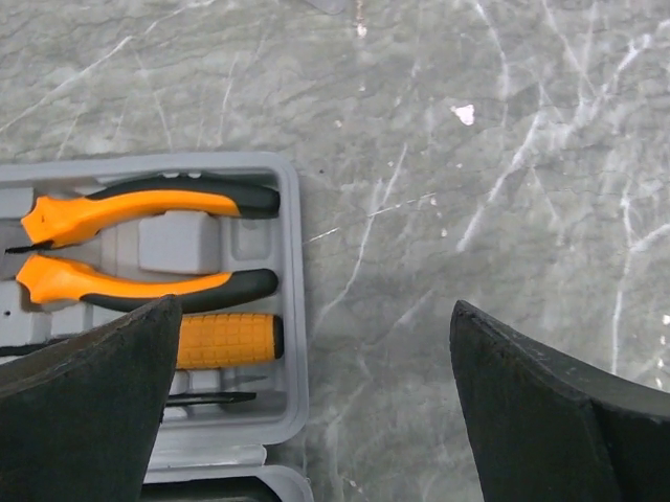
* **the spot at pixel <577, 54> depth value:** 9 inches
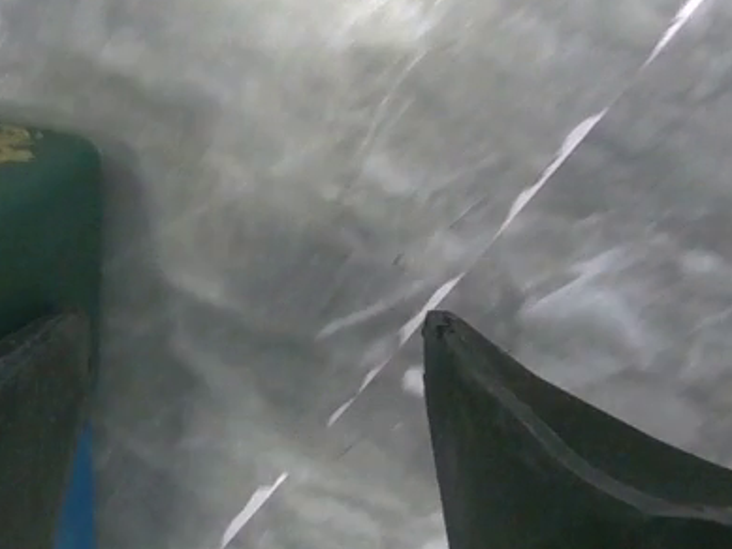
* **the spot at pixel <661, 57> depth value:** 6 inches
